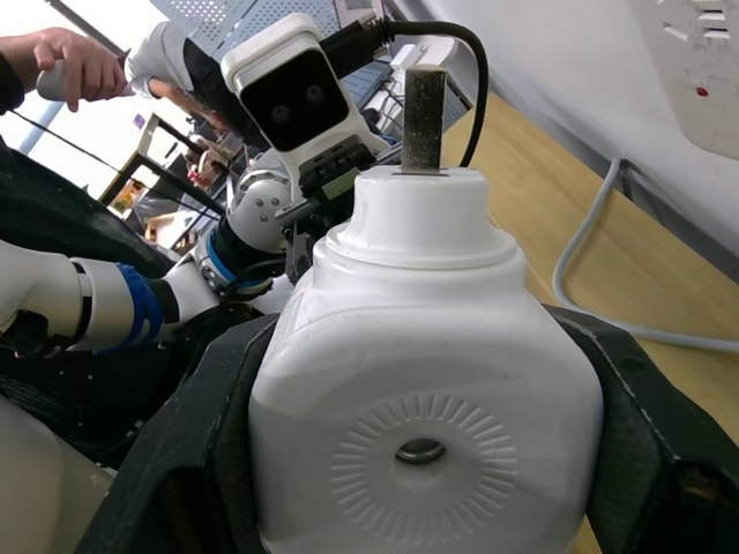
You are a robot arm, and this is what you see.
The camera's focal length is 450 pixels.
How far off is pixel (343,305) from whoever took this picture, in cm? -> 6.7 cm
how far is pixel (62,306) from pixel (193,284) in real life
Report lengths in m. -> 0.093 m
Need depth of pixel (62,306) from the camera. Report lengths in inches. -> 12.7 in
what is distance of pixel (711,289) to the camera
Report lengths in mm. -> 296 mm
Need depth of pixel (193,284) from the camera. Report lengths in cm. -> 37.8 cm
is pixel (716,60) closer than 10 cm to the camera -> no
